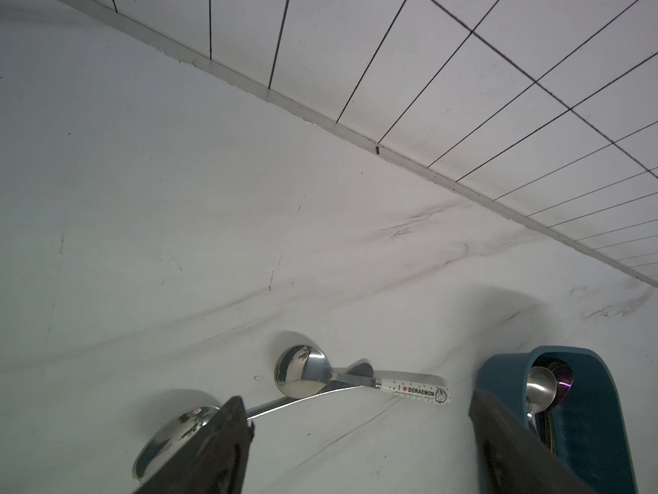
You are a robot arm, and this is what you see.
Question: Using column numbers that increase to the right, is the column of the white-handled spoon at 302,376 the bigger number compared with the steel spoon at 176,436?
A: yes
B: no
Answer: A

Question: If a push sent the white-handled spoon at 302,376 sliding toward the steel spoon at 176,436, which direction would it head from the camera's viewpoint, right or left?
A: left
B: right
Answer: A

